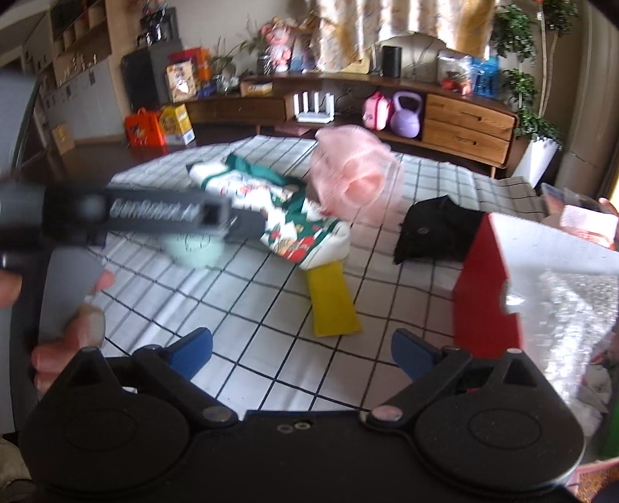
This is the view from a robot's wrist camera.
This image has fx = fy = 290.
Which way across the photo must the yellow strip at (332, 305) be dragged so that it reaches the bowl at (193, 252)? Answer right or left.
left
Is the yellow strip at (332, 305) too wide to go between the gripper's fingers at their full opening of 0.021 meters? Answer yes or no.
yes
